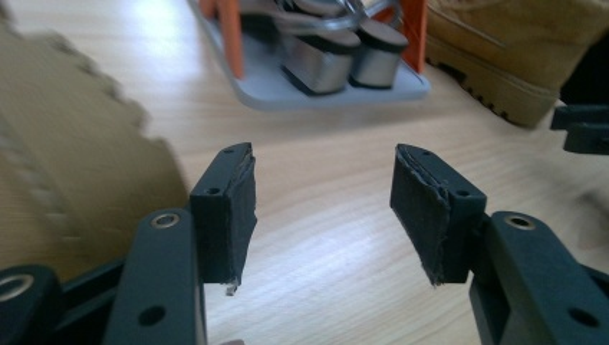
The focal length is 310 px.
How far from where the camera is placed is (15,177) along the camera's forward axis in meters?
0.095

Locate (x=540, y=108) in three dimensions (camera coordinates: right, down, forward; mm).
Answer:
(290, -78, 378)

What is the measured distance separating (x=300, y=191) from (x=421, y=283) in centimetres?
10.2

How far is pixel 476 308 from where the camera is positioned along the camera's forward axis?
0.239 ft

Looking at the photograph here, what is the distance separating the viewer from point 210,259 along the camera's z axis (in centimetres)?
8.0

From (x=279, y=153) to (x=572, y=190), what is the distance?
1.062ft

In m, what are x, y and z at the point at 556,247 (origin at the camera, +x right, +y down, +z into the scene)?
(0.051, 0.015, 0.062)

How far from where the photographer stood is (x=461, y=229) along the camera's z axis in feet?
0.254

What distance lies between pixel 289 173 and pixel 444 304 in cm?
13.7

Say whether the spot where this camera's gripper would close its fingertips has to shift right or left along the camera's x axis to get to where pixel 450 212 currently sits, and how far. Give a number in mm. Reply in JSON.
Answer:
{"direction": "right", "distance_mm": 31}

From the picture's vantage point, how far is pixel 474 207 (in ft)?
0.247

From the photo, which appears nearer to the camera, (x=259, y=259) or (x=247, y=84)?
(x=259, y=259)

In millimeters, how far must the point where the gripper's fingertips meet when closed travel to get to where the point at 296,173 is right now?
132

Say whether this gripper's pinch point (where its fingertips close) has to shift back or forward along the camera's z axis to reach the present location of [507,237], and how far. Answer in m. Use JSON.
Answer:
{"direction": "back", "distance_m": 0.042}

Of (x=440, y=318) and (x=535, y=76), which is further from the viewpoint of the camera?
(x=535, y=76)

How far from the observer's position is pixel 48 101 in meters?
0.103

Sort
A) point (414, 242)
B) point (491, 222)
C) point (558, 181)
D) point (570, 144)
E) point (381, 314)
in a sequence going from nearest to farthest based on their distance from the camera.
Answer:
1. point (491, 222)
2. point (414, 242)
3. point (381, 314)
4. point (570, 144)
5. point (558, 181)

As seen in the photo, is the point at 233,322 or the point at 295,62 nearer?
the point at 233,322

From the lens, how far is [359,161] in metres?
0.267

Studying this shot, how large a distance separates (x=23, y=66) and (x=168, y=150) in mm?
52

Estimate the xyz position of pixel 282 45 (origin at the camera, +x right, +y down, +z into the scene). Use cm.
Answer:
(-2.4, -14.1, 34.4)

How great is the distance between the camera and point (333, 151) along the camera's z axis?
10.52 inches

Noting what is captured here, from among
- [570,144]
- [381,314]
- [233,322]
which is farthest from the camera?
[570,144]

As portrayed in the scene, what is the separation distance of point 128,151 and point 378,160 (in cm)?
21.0

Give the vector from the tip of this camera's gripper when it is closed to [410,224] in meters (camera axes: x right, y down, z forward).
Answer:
(0.029, 0.021, -0.010)

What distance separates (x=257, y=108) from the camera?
27.2cm

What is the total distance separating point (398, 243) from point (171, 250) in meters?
0.188
